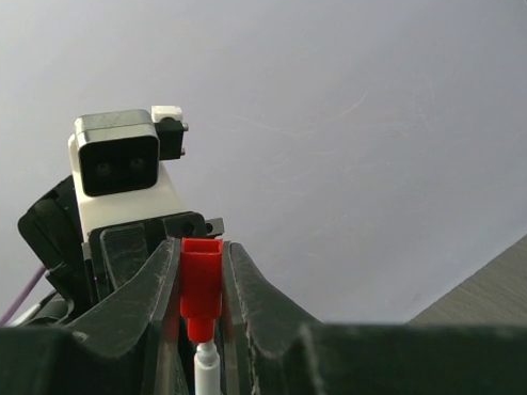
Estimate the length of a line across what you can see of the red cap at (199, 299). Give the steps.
Real span ≈ 3.1 cm
Edge pixels: (198, 342), (201, 239)
Span in the image = √((201 - 198)² + (342 - 239)²) = 103 px
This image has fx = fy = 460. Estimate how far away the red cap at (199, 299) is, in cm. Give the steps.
Distance = focal length · real span / span in the image = 460 · 3.1 / 103 = 13.8 cm
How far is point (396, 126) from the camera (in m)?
0.693
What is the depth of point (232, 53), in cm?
66.9
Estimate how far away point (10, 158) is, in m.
0.686
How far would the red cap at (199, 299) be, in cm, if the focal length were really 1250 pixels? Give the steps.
Distance = focal length · real span / span in the image = 1250 · 3.1 / 103 = 37.6 cm
